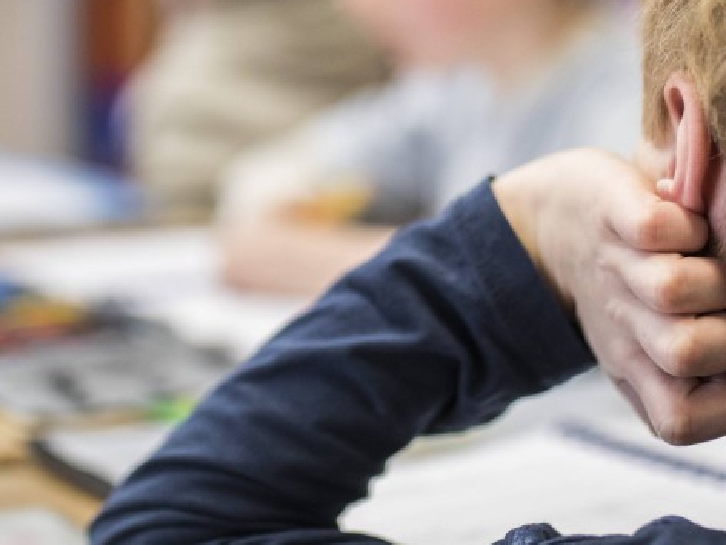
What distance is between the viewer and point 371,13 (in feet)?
5.86

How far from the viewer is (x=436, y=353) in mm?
742

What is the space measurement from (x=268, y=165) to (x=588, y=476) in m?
1.06

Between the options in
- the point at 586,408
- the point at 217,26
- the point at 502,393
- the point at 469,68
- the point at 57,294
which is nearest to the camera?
the point at 502,393

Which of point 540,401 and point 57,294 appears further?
point 57,294

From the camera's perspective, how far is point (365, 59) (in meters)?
2.46

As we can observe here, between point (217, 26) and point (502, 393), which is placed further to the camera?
point (217, 26)

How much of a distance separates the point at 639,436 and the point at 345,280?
327mm

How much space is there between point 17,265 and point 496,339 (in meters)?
1.01

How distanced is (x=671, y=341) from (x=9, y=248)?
1246 mm

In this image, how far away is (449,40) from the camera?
1.73 m

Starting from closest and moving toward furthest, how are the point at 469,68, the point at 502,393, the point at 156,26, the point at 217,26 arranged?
1. the point at 502,393
2. the point at 469,68
3. the point at 217,26
4. the point at 156,26

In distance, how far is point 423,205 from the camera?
200 centimetres

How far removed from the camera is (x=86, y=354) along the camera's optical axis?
4.15 feet

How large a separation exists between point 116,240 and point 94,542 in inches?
42.3

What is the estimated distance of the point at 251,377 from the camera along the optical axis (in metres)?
0.77

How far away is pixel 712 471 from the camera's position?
95 cm

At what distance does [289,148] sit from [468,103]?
11.1 inches

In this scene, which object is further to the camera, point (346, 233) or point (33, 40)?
point (33, 40)

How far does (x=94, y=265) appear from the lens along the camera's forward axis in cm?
167

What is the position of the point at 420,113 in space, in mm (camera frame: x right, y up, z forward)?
(65, 180, 1971)

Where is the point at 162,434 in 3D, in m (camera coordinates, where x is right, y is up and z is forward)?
(-0.12, -0.10, 1.05)

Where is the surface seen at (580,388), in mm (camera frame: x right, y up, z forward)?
(148, -79, 1192)
